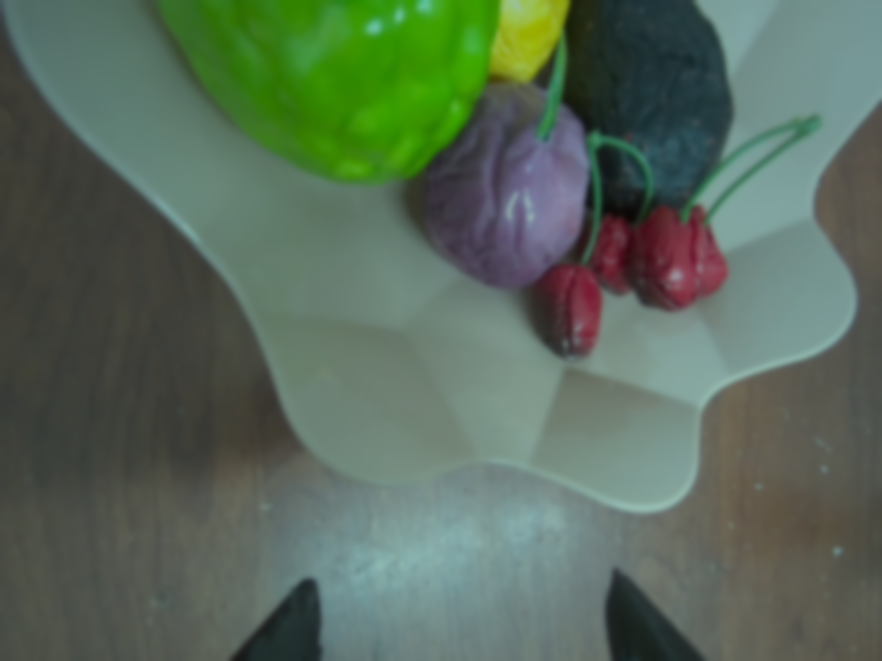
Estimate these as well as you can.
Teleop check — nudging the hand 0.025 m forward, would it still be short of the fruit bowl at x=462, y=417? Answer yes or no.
yes
